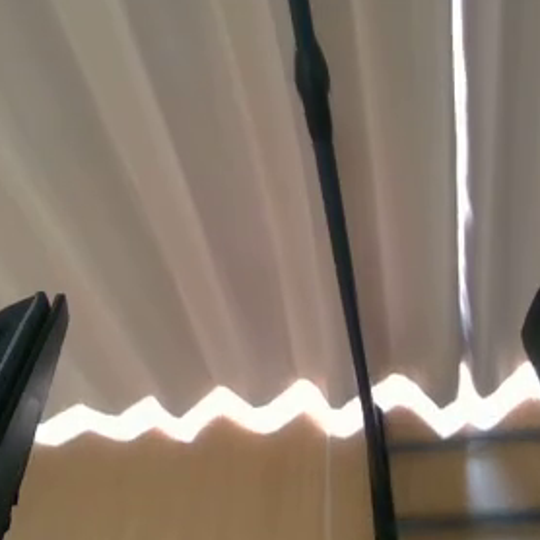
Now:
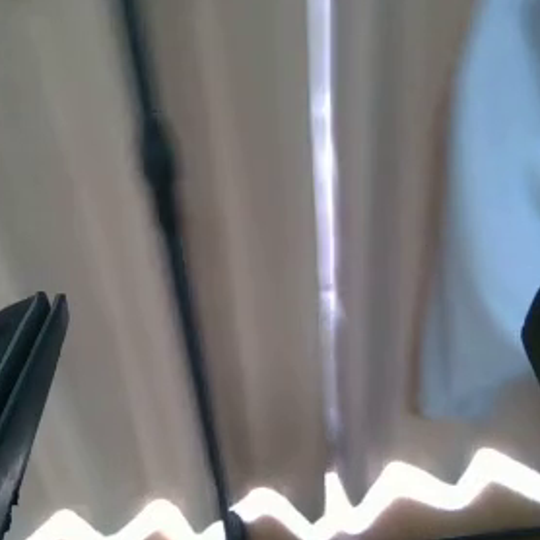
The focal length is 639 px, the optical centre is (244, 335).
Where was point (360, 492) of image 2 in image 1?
[490, 385]
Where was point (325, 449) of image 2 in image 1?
[457, 343]
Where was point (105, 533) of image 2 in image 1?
[256, 405]
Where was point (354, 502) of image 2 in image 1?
[483, 393]
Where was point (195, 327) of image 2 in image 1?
[339, 219]
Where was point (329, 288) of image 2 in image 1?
[463, 187]
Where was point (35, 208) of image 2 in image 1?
[206, 123]
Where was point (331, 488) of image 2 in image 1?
[462, 379]
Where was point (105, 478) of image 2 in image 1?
[259, 361]
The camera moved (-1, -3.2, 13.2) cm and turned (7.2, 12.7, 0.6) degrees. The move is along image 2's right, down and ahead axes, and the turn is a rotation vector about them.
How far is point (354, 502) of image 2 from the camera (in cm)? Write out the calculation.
Same point in image 1: (483, 393)
Lens distortion: small
Without the rotation = (483, 393) rotated by (-7.2, -12.7, -0.6) degrees = (335, 468)
Shift in y = 468 - 502 = -34 px
Pixels from centre = 468 - 335 = 133 px
Depth = (focal length × move down - pixels from centre × move ahead) / shift = (639 × (-3.2) - 133 × 13.2) / (-34) = (-2044.8 - 1755.6) / (-34) = -3800.4 / (-34) = 111.8 cm
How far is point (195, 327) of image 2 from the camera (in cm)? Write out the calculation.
Same point in image 1: (339, 219)
Lens distortion: small
Without the rotation = (339, 219) rotated by (-7.2, -12.7, -0.6) degrees = (195, 301)
Shift in y = 301 - 327 = -26 px
Pixels from centre = 301 - 335 = -34 px
Depth = (focal length × move down - pixels from centre × move ahead) / shift = (639 × (-3.2) - (-34) × 13.2) / (-26) = (-2044.8 - (-448.8)) / (-26) = -1596 / (-26) = 61.4 cm
